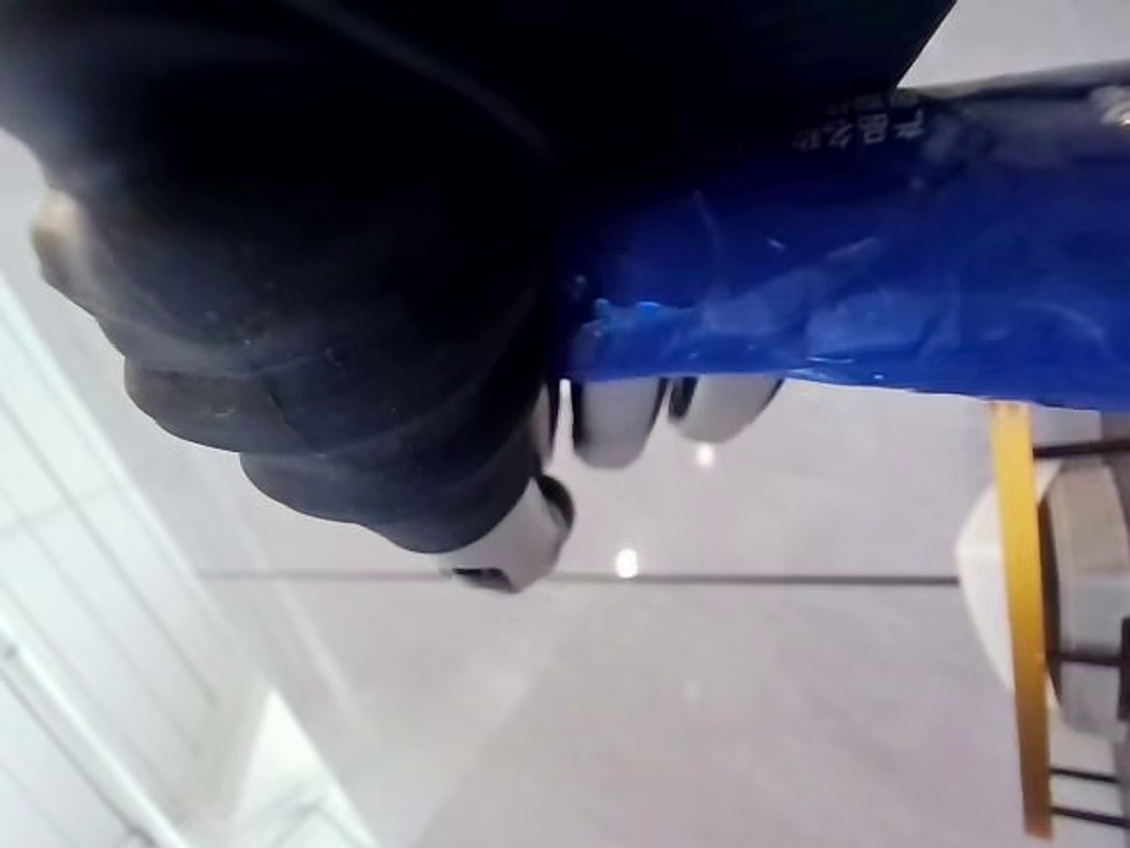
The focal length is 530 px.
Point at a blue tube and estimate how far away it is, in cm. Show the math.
Pixel: (915, 239)
Opposite edges: (843, 103), (843, 382)
Size in the image = 382 - 103 = 279 px
Actual size ≈ 3.7 cm
Depth = focal length · actual size / size in the image = 530 · 3.7 / 279 = 7.0 cm
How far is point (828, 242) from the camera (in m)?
0.07
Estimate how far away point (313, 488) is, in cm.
7.5
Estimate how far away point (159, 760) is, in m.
1.48
